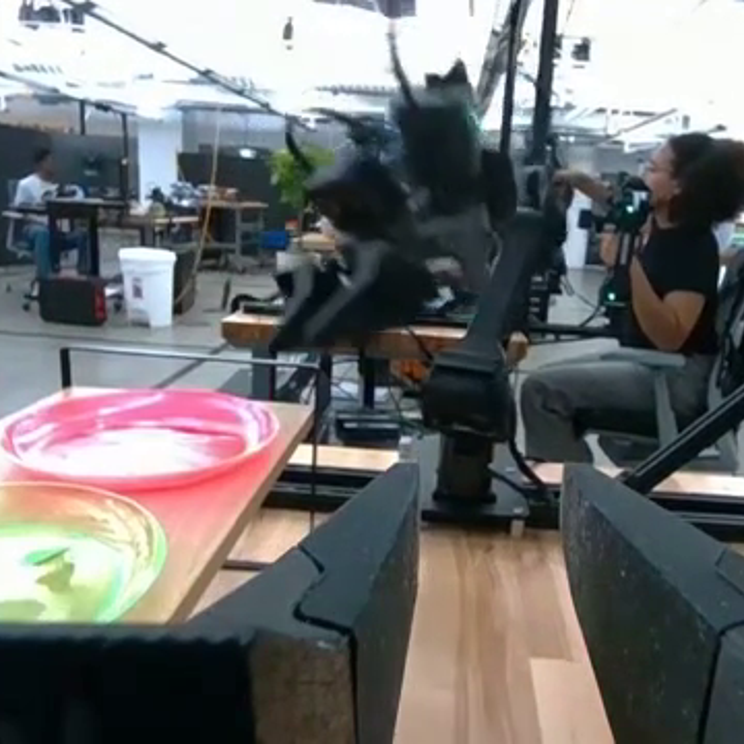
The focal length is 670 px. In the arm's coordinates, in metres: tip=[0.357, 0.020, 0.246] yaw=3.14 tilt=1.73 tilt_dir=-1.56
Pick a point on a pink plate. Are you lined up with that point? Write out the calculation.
Pink plate: pixel (133, 441)
Going straight down, the gripper lands: below the picture
Offset right in the picture ≈ -0.203 m
Offset up in the picture ≈ 0.309 m
Picture right, in the arm's axes = (cos(yaw), sin(yaw)) = (cos(3.14), sin(3.14)) = (-1.000, 0.002)
Picture up, in the arm's axes = (-sin(yaw), cos(yaw)) = (-0.002, -1.000)
Move = offset right · picture right + offset up · picture up = -0.203 · (-1.000, 0.002) + 0.309 · (-0.002, -1.000) = (0.202, -0.309) m
New position = tip + move = (0.357, 0.020) + (0.202, -0.309) = (0.559, -0.289) m
Length of the move = √(0.202² + (-0.309)²) = 0.369 m
Lined up (within 0.02 m)? 0.369 ≥ 0.02, so no
